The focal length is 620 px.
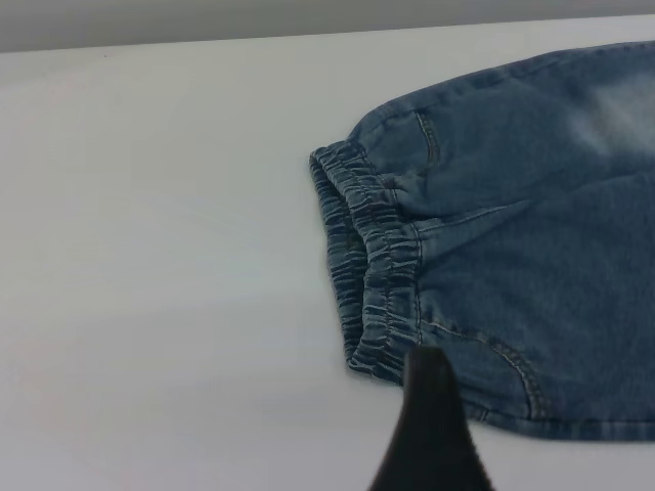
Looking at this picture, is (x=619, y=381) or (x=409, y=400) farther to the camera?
(x=619, y=381)

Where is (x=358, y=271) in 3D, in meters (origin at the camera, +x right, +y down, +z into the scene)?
(0.019, 0.015, 0.494)

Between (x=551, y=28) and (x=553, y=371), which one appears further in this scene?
(x=551, y=28)

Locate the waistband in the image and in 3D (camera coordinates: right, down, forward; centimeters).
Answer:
(379, 257), at (3.5, 0.3, 48.9)

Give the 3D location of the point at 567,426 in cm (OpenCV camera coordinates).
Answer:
(15.6, 11.6, 42.3)

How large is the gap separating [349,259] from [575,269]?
175 millimetres

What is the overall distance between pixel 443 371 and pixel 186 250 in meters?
0.425

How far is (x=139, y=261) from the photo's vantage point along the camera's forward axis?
1.664ft

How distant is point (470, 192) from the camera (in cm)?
53.7

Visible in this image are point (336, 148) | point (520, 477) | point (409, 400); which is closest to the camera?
point (409, 400)

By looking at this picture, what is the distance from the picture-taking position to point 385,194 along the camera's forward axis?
0.529m

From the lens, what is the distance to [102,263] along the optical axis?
0.507 m

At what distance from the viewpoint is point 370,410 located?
1.416 ft

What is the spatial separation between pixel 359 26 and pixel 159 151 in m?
0.321

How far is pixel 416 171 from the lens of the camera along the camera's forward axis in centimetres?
55.3

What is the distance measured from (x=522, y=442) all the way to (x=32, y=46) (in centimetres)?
68.7

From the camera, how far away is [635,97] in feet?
1.998

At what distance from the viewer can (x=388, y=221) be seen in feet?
1.692
